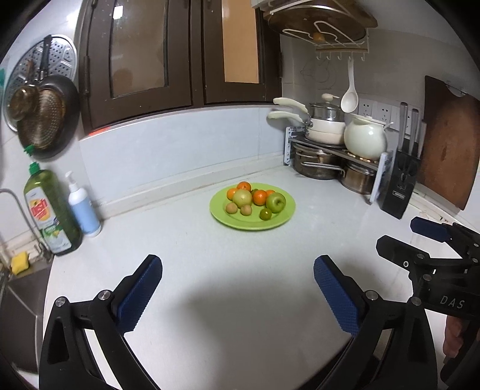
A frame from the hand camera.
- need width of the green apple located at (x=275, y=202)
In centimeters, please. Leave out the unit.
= 4.7
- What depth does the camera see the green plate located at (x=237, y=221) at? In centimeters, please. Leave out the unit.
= 42.1
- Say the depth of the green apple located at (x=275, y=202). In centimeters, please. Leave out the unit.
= 44.0
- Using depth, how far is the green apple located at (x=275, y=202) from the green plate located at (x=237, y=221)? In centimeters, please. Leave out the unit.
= 10.4
